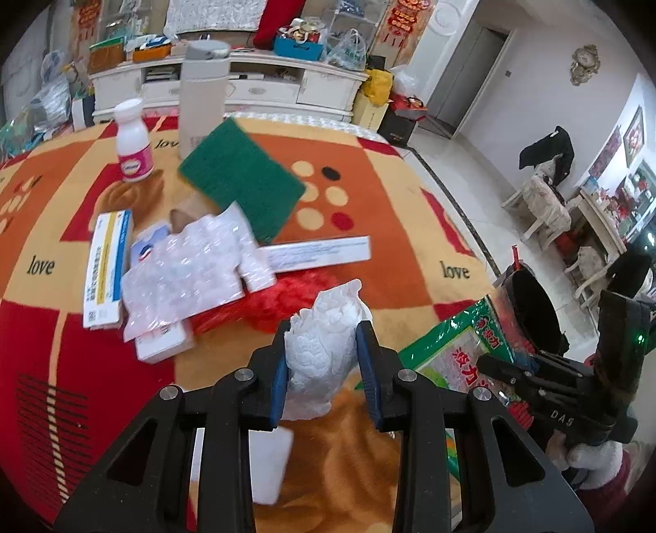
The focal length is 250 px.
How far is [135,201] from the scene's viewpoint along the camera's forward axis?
234 mm

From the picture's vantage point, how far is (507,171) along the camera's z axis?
2.18 m

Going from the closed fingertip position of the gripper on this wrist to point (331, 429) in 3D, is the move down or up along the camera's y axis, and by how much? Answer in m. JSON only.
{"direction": "down", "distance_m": 0.088}

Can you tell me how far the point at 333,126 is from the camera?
48.4cm

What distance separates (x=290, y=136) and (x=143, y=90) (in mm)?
1547

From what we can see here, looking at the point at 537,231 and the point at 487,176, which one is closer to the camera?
the point at 537,231

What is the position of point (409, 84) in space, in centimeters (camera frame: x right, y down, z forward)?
(64.3, -138.8, 146.3)

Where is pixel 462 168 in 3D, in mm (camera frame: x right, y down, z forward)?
(1367, -989, 2110)

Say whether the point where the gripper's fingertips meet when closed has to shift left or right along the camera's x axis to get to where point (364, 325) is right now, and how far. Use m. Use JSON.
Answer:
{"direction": "right", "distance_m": 0.018}

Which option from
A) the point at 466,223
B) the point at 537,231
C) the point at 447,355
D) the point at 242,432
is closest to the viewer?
the point at 242,432

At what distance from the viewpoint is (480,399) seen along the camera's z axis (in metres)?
0.06

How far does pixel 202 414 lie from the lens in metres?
0.06

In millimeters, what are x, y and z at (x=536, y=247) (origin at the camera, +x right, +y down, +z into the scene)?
(1933, -187, 1710)

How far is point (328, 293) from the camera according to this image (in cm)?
13.4

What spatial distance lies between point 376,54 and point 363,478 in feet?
7.44

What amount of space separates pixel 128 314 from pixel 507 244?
2.02m

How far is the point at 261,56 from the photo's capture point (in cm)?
110.4

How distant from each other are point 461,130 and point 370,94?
85.17 inches

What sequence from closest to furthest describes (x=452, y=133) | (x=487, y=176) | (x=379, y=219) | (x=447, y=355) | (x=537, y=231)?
(x=447, y=355), (x=379, y=219), (x=537, y=231), (x=487, y=176), (x=452, y=133)

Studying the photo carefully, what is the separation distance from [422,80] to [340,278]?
238.4cm

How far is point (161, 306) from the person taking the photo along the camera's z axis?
14.7cm

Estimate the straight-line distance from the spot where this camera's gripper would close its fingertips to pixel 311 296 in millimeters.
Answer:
50

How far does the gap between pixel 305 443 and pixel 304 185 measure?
212 millimetres

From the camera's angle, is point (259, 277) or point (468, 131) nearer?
point (259, 277)

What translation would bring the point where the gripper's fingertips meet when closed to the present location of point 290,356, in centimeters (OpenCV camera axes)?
(-1.4, 0.3, -2.8)

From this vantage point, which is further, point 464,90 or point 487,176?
point 464,90

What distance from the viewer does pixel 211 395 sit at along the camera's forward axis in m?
0.07
